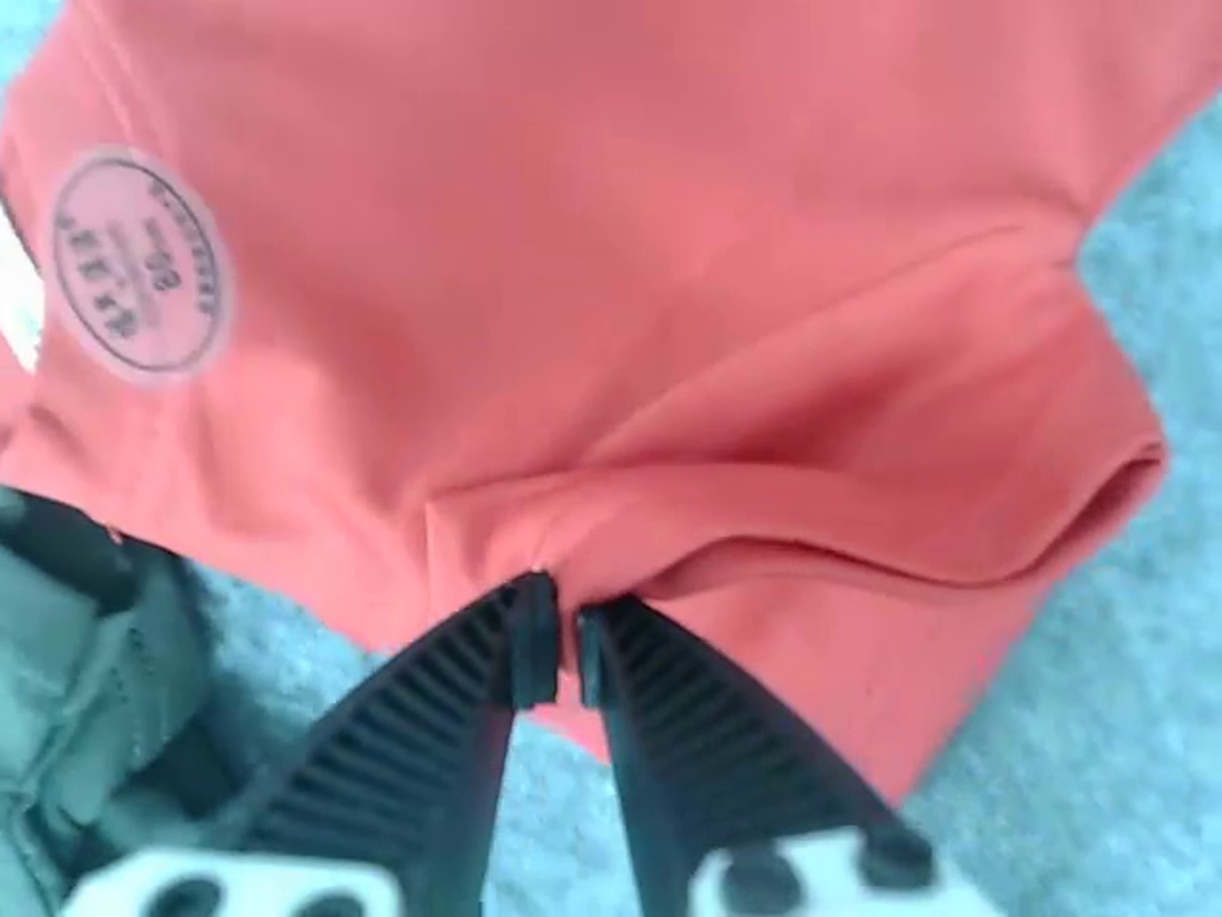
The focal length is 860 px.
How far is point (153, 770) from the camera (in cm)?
16.8
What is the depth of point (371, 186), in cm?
14.0
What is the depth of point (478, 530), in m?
0.144
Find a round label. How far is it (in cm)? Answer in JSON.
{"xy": [138, 258], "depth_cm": 13.2}
